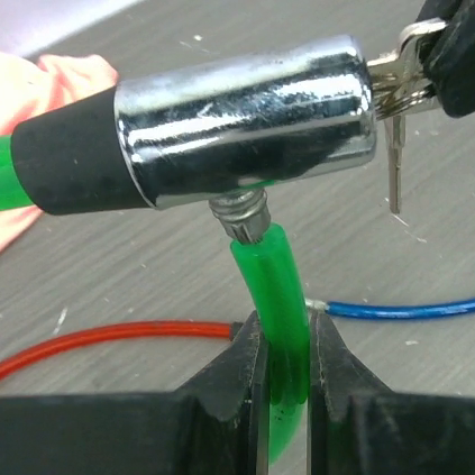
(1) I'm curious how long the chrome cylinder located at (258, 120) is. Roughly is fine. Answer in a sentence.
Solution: That's around 40 millimeters.
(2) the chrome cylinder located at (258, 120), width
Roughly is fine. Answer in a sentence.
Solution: It's about 21 millimeters across.
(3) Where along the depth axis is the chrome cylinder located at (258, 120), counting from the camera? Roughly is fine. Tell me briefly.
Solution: Approximately 68 millimeters.
